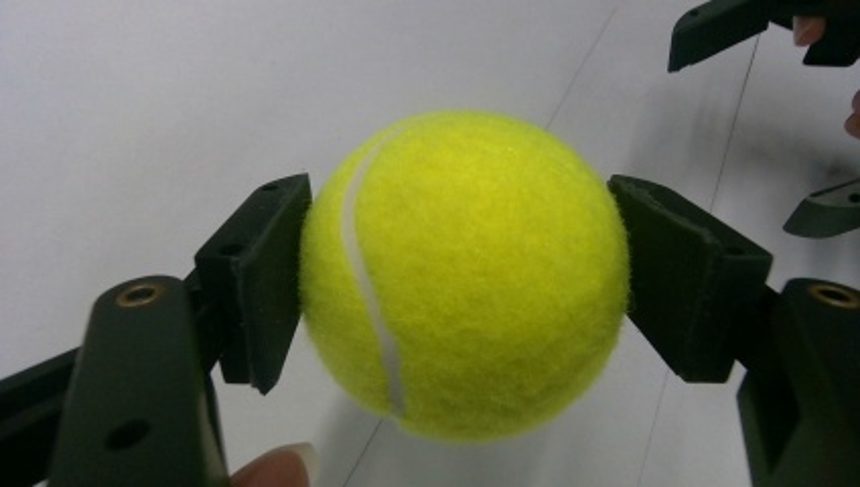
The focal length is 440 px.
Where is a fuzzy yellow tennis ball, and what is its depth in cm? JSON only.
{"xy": [463, 238], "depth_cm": 7.8}
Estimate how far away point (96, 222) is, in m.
0.171
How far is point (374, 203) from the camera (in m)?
0.084
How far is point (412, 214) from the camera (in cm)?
8.0
